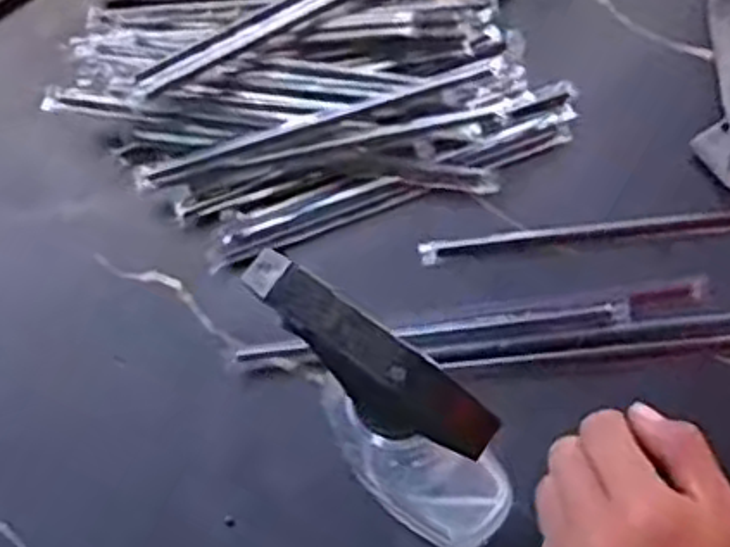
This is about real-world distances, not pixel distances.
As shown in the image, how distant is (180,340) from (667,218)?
0.896 ft

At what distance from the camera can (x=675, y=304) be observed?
504mm

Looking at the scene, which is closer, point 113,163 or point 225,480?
point 225,480

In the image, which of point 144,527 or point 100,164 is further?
point 100,164

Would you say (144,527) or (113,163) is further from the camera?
(113,163)

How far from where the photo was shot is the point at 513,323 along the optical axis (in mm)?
506

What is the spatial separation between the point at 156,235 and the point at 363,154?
12.3cm

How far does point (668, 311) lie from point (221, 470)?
25.0 cm

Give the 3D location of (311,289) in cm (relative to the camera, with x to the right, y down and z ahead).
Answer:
(-1.6, 0.5, 29.8)

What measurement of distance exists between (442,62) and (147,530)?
0.977 feet

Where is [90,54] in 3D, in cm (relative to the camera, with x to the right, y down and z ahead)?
(-15.7, -12.6, 56.5)

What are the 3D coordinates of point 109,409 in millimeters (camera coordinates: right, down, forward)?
(-135, 72, 527)

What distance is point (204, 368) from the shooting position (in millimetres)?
524

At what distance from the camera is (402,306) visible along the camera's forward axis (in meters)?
0.516

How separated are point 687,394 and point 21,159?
15.51 inches

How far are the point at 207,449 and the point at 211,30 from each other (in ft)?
0.779

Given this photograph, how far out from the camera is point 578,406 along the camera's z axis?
49.6cm

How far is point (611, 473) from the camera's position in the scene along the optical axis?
0.437 meters

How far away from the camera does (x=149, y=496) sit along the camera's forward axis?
1.674ft

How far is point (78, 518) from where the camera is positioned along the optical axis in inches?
20.16

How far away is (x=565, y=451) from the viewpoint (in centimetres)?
46.2
